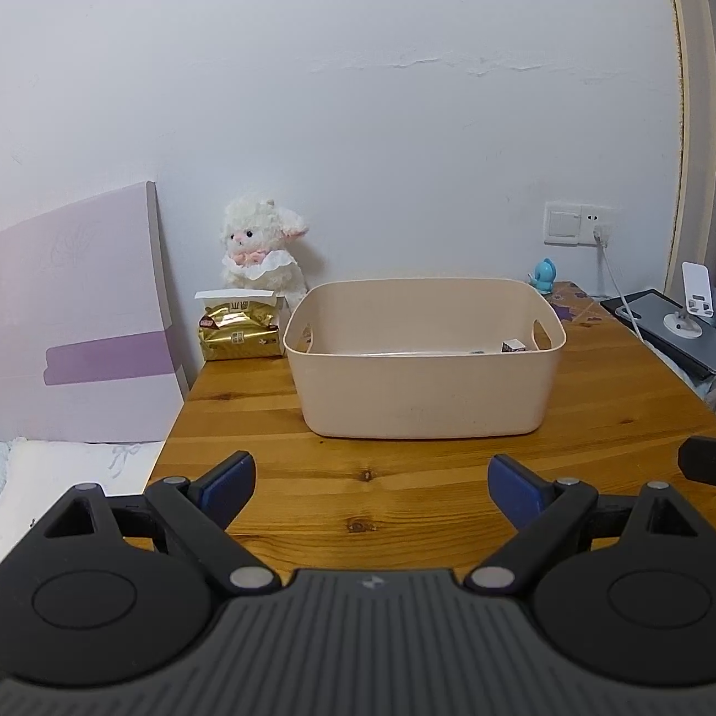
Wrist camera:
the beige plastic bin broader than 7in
yep

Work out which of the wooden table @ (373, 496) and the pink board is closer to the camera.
The wooden table, it seems.

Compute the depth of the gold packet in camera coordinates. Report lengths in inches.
Roughly 23.6in from the viewpoint.

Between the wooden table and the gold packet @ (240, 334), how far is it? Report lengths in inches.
Straight line: 13.5in.

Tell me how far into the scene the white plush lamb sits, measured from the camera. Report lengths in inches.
Roughly 25.8in from the viewpoint.

